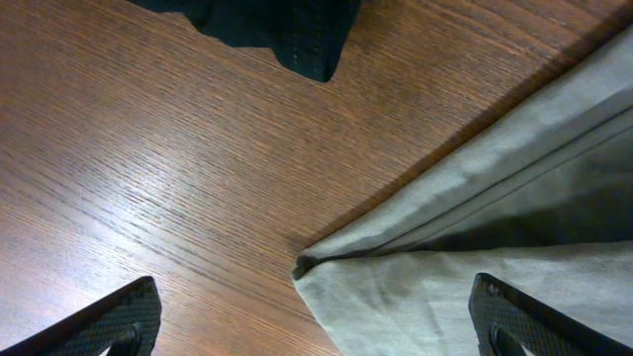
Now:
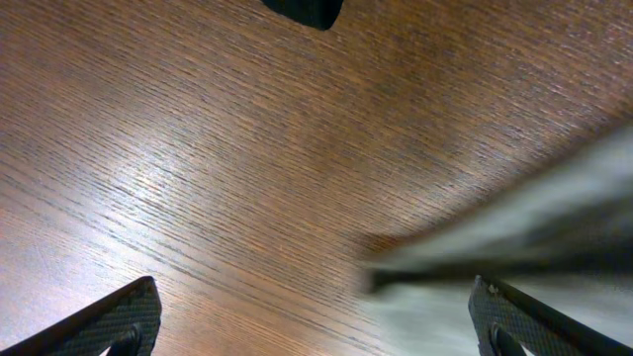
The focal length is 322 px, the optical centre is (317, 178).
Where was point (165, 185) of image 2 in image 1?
[189, 197]
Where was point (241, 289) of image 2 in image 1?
[250, 288]
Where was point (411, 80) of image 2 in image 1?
[391, 117]
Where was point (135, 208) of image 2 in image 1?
[161, 217]
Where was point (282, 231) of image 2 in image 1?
[287, 236]
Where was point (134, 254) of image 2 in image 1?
[156, 258]
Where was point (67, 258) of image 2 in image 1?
[95, 262]
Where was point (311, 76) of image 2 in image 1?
[313, 112]
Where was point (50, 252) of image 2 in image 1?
[80, 257]
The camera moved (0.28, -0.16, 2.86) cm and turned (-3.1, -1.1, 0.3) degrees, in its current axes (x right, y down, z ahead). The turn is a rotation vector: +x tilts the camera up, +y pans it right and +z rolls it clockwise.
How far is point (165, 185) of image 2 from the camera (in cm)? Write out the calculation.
Same point in image 1: (189, 197)
Lens distortion: small
With the camera's turn undone = (189, 197) rotated by (3.1, 1.1, -0.3) degrees = (196, 180)
Disparity in x = 196 - 165 = 31 px
Pixels from centre = 196 - 317 = -121 px
Depth = (focal length · move right - pixels from centre · move ahead) / disparity = (322 · 0.28 - (-121) · 2.86) / 31 = (90.16 - (-346.06)) / 31 = 436.22 / 31 = 14.1 cm
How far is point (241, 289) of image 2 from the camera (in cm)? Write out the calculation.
Same point in image 1: (250, 288)
Lens distortion: small
With the camera's turn undone = (250, 288) rotated by (3.1, 1.1, -0.3) degrees = (258, 269)
Disparity in y = 269 - 289 = -20 px
Pixels from centre = 269 - 178 = 91 px
Depth = (focal length · move down - pixels from centre · move ahead) / disparity = (322 · (-0.16) - 91 · 2.86) / (-20) = (-51.52 - 260.26) / (-20) = -311.78 / (-20) = 15.6 cm
